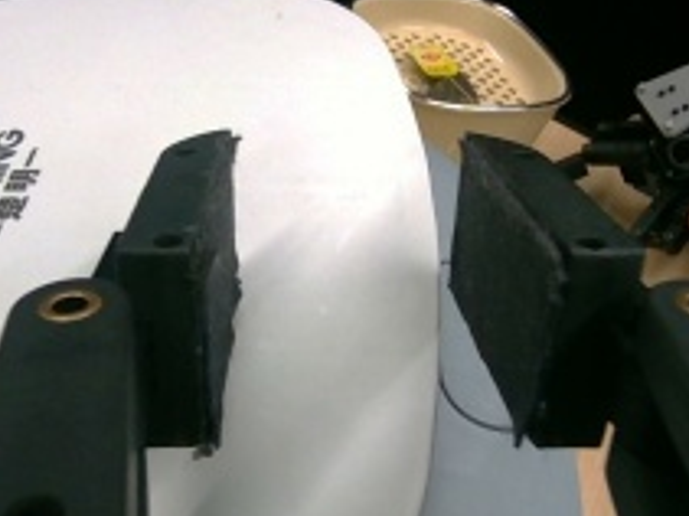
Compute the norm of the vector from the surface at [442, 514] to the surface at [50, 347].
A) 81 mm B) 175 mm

A)

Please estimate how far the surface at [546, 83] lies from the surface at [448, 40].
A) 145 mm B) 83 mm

B)

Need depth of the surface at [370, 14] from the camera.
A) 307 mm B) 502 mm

B)

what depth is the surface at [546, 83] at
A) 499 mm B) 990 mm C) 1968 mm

A)

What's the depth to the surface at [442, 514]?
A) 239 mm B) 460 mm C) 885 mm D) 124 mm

D)

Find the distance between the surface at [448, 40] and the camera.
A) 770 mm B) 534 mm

B)

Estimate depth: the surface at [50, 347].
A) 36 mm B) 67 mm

B)

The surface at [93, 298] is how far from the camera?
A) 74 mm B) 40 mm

A)

